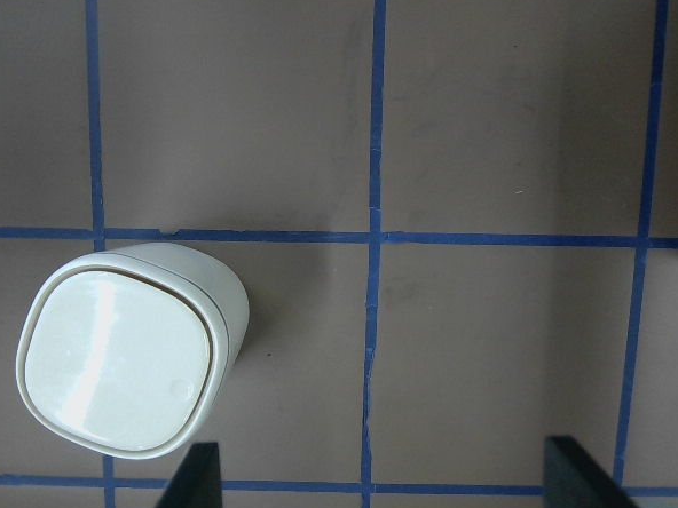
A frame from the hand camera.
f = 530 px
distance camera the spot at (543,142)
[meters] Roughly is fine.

0.45m.

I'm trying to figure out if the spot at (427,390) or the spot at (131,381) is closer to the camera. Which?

The spot at (131,381).

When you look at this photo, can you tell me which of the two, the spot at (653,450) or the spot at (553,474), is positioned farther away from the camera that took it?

The spot at (653,450).

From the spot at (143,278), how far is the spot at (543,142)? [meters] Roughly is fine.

0.34m.

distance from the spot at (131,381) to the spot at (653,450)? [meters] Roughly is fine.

0.47m.

